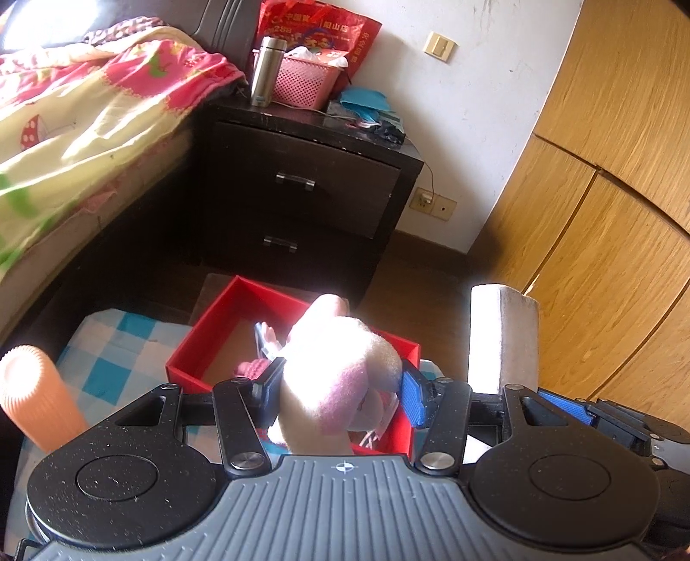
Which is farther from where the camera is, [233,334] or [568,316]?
[568,316]

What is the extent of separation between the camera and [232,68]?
64.5 centimetres

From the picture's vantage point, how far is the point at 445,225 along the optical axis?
1218 mm

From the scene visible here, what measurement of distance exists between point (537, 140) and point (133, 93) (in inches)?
47.55

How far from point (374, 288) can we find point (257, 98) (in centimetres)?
69.8

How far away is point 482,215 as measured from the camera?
1171 millimetres

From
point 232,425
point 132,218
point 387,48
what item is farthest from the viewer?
point 387,48

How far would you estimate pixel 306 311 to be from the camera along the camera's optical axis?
0.40 metres

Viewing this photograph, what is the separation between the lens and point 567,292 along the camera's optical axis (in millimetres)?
681

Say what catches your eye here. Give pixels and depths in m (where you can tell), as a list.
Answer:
- pink doll (327, 309): 0.390 m
- red box (224, 332): 0.431 m
- blue-checked cloth (117, 345): 0.356 m
- dark nightstand (310, 198): 0.743 m
- bed (77, 124)
- orange ribbed cylinder (34, 397)

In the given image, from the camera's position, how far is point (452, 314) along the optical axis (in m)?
1.12

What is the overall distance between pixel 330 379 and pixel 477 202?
1.22 meters

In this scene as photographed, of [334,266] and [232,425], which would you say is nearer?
[232,425]

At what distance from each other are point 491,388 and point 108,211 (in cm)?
56.2

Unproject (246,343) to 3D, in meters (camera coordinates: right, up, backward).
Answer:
(-0.138, -0.075, -0.443)

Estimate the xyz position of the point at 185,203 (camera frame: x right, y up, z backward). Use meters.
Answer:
(-0.409, 0.226, -0.744)

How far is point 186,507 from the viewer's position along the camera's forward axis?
4.4cm

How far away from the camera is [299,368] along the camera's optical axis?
0.11m
